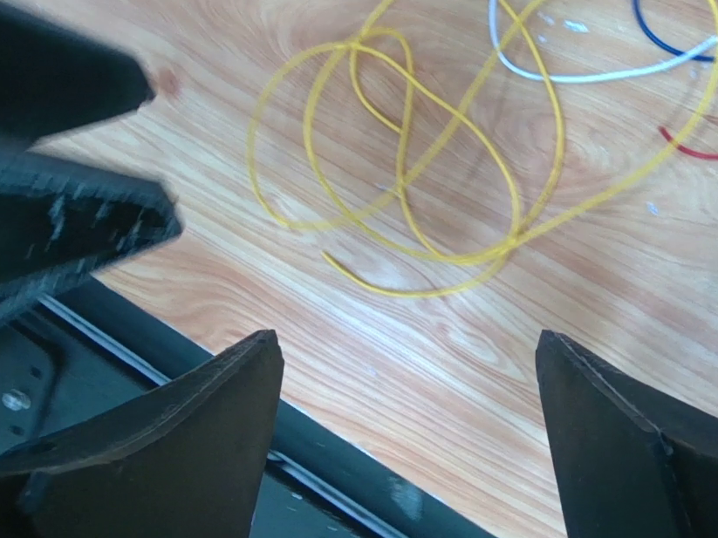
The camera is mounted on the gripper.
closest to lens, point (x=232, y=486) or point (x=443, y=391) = Point (x=232, y=486)
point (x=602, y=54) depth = 22 centimetres
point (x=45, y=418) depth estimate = 34 centimetres
